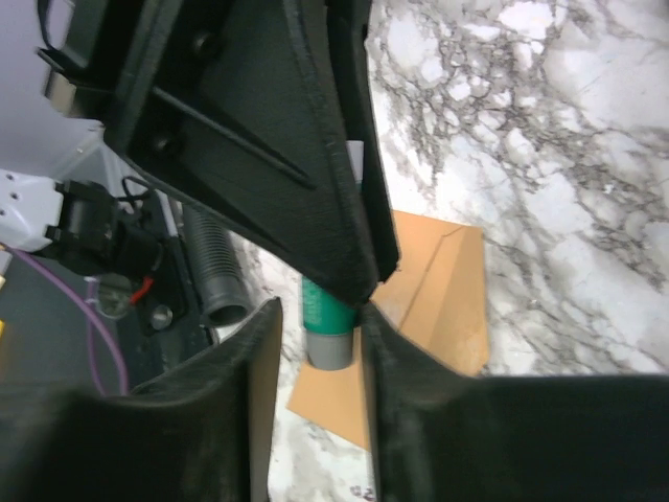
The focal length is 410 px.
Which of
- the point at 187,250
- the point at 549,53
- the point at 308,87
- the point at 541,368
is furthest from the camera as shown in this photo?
the point at 187,250

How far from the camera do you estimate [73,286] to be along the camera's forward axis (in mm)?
574

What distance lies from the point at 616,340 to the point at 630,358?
15mm

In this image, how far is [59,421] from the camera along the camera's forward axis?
0.038m

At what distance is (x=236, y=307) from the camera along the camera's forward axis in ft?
1.416

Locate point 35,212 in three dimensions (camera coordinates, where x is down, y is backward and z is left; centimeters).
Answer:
(-3.8, -37.4, 28.0)

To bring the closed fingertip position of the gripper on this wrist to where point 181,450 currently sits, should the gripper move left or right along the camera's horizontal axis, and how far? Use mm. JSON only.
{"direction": "left", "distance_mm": 16}

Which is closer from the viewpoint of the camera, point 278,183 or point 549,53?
point 278,183

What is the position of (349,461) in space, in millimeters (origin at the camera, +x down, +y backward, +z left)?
(185, -364, -11)

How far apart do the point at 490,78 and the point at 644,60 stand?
0.128 m

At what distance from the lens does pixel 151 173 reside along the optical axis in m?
0.114

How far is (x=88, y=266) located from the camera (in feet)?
1.420

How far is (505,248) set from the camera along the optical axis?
1.184 feet

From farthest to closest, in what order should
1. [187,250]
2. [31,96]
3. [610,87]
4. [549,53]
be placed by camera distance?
[31,96]
[187,250]
[549,53]
[610,87]

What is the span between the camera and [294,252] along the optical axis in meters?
0.118

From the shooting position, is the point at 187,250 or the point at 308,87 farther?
the point at 187,250

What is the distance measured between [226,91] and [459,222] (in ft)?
1.013

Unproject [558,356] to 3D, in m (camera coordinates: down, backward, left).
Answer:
(0.081, -0.322, -0.175)

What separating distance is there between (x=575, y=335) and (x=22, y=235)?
0.486 meters

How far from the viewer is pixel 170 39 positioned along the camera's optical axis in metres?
0.099

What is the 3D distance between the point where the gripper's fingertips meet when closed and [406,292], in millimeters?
244

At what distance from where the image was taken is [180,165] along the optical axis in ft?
0.394

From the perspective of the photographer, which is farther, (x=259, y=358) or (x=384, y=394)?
(x=259, y=358)

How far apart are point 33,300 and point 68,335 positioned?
0.362ft

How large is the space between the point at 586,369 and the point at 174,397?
33.6 cm

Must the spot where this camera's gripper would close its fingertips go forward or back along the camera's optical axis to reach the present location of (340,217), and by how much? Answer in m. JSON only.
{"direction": "back", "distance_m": 0.038}

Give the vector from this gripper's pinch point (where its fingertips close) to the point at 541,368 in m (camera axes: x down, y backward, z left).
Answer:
(0.072, -0.175, -0.169)
